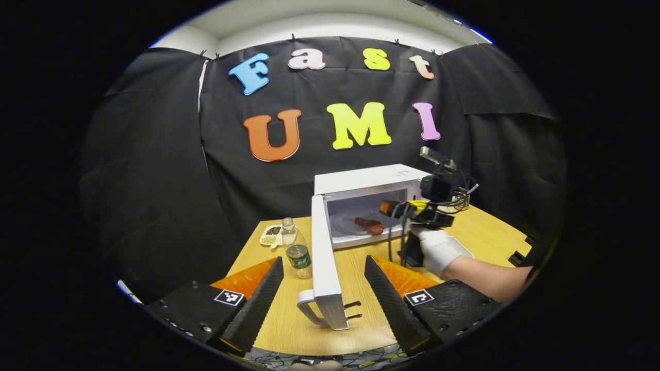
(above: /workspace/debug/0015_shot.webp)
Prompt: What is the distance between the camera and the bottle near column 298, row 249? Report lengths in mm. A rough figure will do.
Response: 378

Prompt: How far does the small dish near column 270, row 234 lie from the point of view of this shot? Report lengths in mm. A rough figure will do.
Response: 628

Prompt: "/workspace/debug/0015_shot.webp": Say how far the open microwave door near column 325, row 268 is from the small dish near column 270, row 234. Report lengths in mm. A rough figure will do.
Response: 524

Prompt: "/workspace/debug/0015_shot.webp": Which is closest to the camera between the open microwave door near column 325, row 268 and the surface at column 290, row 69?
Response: open microwave door near column 325, row 268

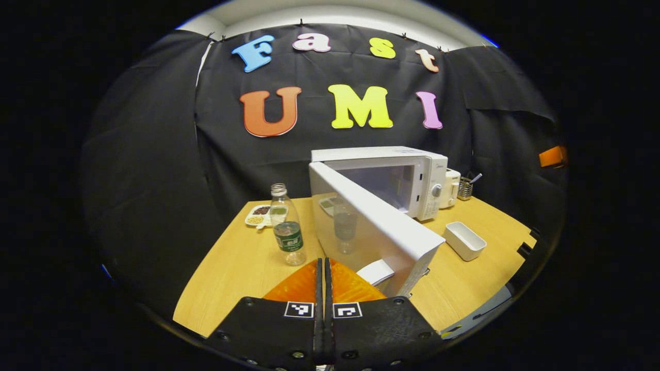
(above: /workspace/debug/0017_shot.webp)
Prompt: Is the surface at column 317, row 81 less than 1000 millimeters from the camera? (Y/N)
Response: Y

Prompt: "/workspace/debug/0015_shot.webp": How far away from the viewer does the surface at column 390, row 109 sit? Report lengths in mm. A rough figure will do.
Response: 831

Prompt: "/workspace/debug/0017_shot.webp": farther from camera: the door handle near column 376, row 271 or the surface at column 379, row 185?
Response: surface at column 379, row 185

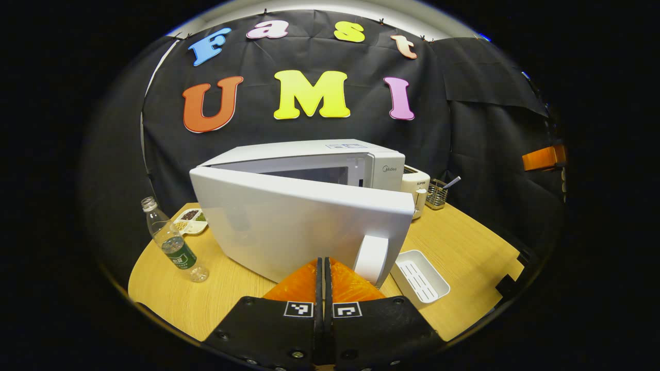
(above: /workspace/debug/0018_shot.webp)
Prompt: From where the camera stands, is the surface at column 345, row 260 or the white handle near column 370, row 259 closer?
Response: white handle near column 370, row 259

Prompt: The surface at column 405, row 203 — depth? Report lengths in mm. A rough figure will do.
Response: 118

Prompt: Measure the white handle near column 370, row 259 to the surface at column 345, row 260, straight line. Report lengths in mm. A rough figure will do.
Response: 50

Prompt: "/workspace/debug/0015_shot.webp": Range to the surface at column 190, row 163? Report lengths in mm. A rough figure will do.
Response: 584

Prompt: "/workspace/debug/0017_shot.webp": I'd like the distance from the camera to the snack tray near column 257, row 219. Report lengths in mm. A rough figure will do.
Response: 535

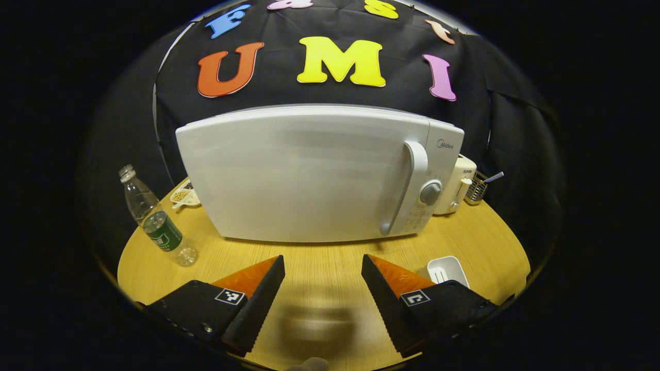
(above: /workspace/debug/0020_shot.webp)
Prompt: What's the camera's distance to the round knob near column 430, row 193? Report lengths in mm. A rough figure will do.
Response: 216

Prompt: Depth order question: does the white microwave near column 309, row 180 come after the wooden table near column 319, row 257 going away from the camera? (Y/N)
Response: N

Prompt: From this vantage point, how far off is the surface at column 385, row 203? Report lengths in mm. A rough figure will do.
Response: 228

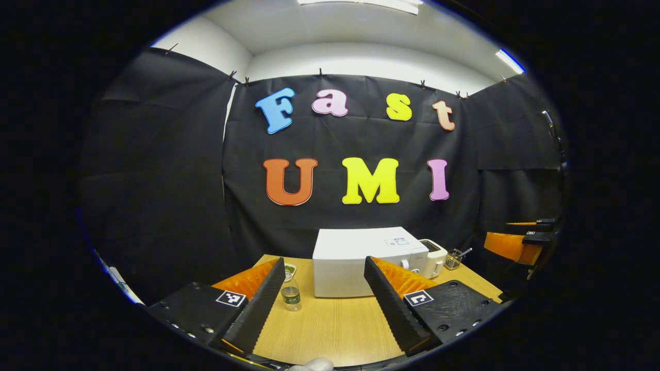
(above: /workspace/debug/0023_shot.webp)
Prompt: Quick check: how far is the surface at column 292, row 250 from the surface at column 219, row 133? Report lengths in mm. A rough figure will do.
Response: 890

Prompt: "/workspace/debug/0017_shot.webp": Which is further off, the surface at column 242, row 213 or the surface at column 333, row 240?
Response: surface at column 242, row 213

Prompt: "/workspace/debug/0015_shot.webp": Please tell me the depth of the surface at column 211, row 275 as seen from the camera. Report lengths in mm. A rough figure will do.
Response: 598

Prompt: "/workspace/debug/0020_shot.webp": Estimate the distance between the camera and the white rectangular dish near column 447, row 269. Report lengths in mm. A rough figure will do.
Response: 194

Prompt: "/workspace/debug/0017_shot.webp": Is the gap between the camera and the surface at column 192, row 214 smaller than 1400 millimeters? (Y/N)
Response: Y

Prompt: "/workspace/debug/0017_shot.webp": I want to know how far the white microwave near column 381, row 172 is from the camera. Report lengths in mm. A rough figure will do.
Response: 590

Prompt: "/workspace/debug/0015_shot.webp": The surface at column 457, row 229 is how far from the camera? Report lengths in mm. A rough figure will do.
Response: 486

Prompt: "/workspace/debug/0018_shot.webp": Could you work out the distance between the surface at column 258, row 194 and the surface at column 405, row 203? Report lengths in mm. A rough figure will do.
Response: 134

